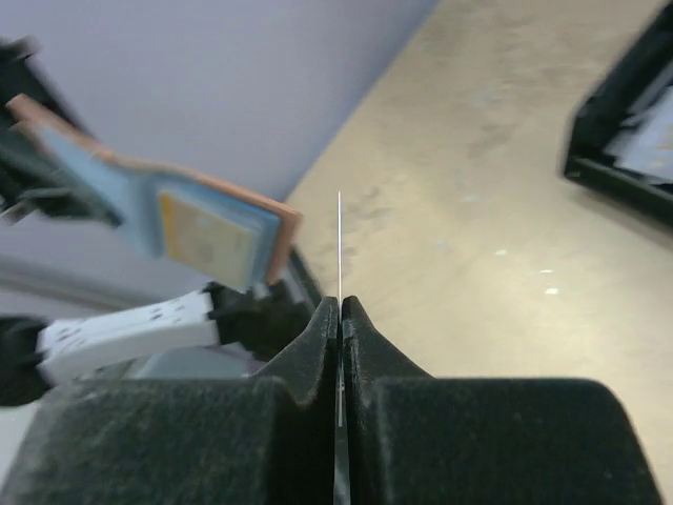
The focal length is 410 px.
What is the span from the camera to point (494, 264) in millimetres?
460

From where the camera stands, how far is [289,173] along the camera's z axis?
814 millimetres

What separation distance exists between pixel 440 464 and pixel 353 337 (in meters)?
0.072

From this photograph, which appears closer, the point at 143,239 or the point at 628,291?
the point at 143,239

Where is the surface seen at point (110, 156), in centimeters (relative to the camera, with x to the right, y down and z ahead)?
(-11.6, -5.1, 20.3)

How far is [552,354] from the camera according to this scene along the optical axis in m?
0.391

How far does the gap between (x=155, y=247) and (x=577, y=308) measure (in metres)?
0.369

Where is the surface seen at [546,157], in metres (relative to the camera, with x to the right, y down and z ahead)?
(0.227, -0.113, 0.459)

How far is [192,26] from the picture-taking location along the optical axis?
59.7 cm

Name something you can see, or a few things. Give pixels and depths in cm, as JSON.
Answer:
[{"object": "holder", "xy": [178, 220], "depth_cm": 23.1}]

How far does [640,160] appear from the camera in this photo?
370 millimetres

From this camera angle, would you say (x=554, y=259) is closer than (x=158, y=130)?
Yes

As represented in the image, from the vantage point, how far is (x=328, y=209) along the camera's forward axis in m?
0.696

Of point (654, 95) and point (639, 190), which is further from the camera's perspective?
point (654, 95)

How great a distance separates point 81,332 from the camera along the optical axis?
49.3 centimetres

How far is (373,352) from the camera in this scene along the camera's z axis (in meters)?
0.091

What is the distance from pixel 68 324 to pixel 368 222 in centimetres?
41.5

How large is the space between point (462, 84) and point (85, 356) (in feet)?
1.980
